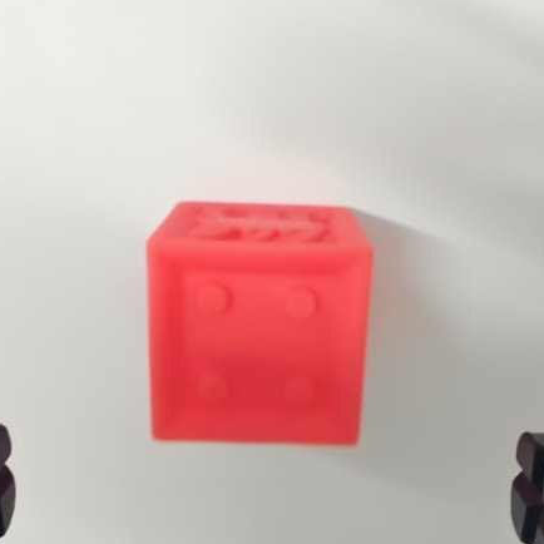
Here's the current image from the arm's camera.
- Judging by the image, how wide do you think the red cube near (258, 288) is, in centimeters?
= 5.3
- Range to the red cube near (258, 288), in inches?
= 6.1
